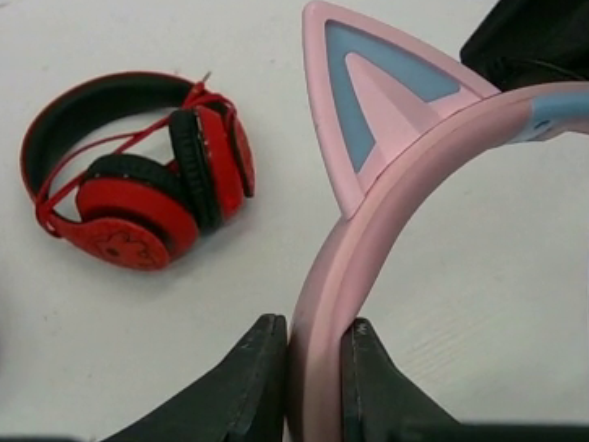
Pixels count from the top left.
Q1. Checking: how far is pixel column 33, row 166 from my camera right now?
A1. 49.2 centimeters

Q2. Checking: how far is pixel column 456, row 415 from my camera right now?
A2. 42.1 centimeters

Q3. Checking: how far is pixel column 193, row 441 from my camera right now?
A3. 7.6 centimeters

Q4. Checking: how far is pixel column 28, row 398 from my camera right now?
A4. 43.9 centimeters

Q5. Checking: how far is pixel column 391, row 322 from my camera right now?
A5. 45.7 centimeters

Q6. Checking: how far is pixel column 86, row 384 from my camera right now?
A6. 44.3 centimeters

